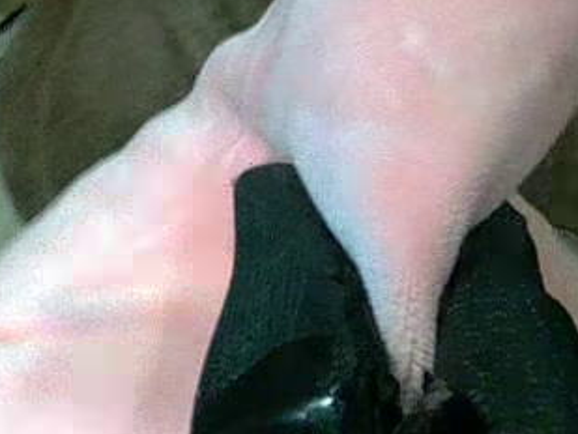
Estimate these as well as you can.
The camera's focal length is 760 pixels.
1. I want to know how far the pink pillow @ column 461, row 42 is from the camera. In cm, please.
6.9
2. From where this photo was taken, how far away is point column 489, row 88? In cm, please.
6.8
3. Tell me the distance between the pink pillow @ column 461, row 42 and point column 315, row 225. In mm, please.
22
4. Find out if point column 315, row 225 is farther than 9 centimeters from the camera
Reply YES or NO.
NO
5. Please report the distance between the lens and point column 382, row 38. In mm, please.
70
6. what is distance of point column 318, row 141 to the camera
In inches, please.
2.8
